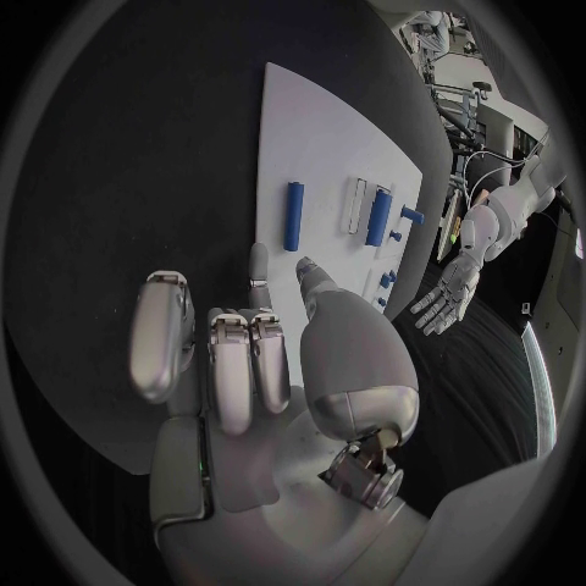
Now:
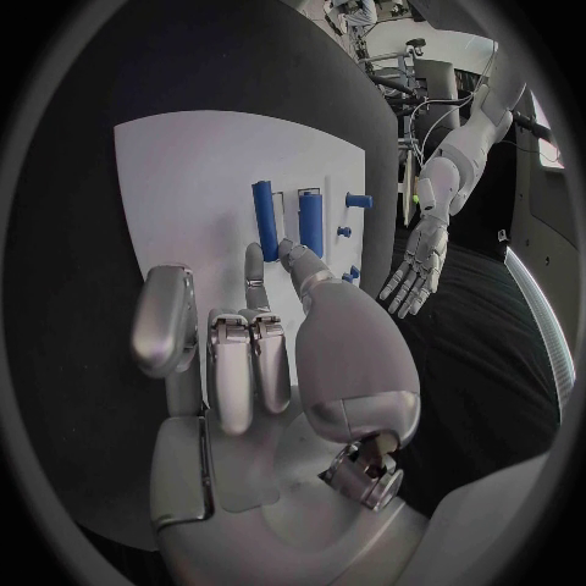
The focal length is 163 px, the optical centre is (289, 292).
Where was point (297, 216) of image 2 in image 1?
[371, 206]
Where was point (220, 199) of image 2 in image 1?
[325, 165]
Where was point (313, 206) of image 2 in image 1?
[383, 203]
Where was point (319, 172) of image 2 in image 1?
[388, 178]
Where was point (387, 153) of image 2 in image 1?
[438, 183]
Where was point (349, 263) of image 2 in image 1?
[390, 266]
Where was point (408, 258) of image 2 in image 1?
[441, 284]
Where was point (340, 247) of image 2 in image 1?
[388, 248]
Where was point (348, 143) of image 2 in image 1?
[413, 163]
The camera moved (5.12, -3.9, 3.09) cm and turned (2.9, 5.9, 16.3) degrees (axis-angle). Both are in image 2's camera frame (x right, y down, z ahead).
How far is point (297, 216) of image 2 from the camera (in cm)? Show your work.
Same point in image 1: (371, 206)
Lens distortion: too large to triangulate
Depth ≈ 17.4 cm
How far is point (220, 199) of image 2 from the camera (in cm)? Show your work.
Same point in image 1: (325, 165)
Lens distortion: too large to triangulate
Depth ≈ 12.6 cm
